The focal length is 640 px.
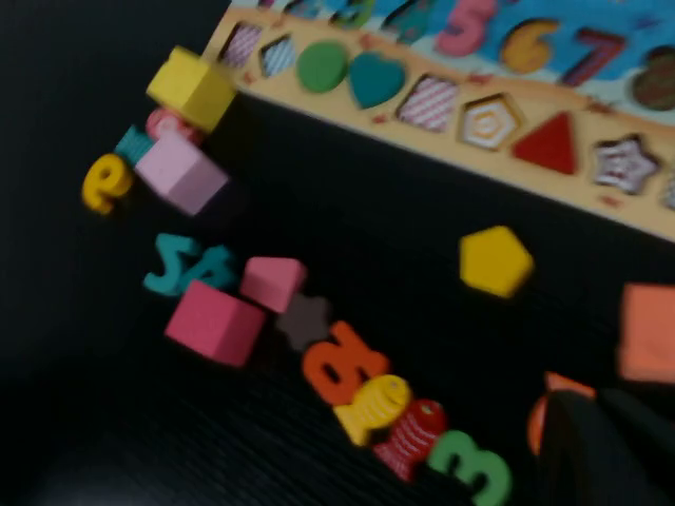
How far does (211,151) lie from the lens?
1.391 ft

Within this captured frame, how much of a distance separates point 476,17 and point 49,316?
1.088 feet

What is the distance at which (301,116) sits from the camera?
40.7 centimetres

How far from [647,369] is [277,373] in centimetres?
18.5

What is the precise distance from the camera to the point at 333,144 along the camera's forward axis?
39.3 cm

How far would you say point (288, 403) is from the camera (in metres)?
0.351

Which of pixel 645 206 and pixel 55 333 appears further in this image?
pixel 55 333

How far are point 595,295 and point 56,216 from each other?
1.164ft

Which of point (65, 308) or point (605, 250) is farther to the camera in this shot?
point (65, 308)

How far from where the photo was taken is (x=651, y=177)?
31.9 centimetres

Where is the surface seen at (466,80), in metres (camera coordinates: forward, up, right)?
(0.373, 0.105, 0.080)

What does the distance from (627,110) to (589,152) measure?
29mm

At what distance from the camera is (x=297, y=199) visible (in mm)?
389

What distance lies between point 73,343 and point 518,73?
1.046 feet

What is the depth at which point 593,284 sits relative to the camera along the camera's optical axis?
315 mm

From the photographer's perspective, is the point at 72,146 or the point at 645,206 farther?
the point at 72,146

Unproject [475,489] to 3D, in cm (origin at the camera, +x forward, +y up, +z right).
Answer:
(30.4, -10.9, 6.9)

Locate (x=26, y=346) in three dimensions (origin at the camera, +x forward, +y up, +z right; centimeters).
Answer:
(42.6, -5.7, -20.0)

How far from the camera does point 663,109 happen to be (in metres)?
0.327

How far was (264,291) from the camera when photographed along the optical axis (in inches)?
14.51

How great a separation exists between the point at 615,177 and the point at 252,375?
0.220 metres
